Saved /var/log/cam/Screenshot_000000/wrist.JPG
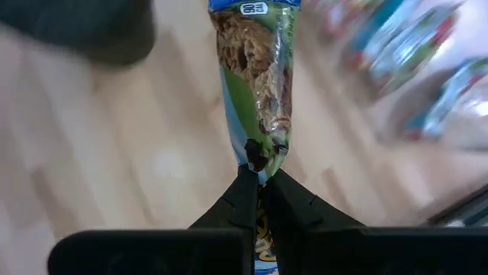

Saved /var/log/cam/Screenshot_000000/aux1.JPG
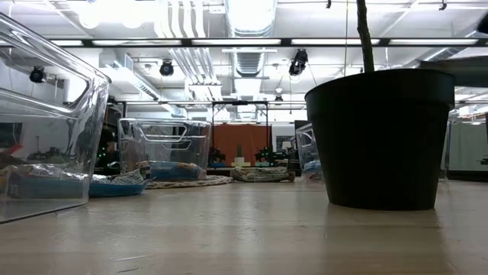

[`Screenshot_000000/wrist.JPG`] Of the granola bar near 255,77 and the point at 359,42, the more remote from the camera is the point at 359,42.
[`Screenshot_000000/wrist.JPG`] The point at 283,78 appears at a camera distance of 9 cm.
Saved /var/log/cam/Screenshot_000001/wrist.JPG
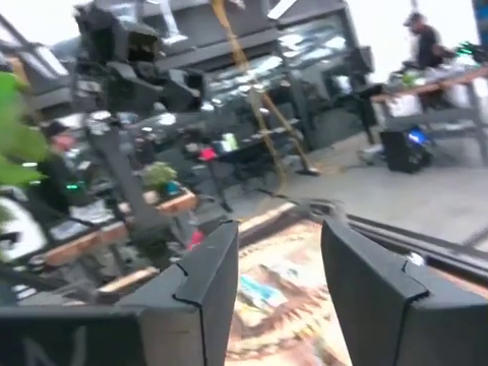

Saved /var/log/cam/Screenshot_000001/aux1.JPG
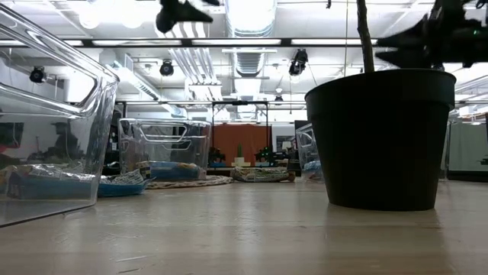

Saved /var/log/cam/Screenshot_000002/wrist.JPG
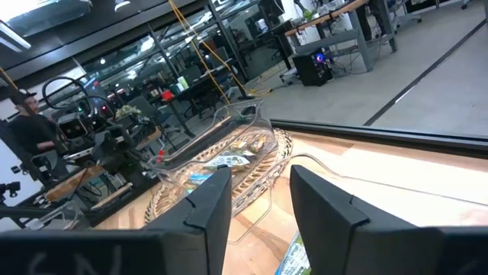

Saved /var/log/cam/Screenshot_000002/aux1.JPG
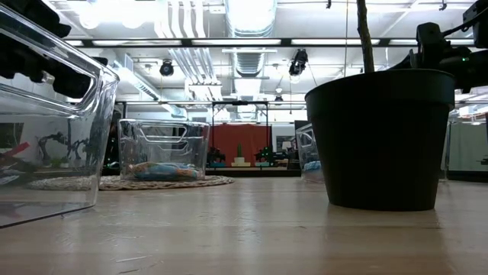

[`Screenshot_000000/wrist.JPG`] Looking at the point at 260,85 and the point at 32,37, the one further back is the point at 32,37.
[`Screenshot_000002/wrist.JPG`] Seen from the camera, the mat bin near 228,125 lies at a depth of 84 cm.
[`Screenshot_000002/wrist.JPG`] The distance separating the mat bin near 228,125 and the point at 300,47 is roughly 339 cm.
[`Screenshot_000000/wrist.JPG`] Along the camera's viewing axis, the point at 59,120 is 24 cm out.
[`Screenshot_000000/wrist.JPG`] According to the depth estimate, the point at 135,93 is 25 cm from the camera.
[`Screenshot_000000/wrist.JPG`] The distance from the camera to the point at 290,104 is 10 cm.
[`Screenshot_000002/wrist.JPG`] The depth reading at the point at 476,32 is 270 cm.
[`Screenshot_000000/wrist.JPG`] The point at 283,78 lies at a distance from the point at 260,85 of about 1 cm.
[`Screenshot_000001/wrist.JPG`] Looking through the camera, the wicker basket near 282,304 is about 50 cm away.
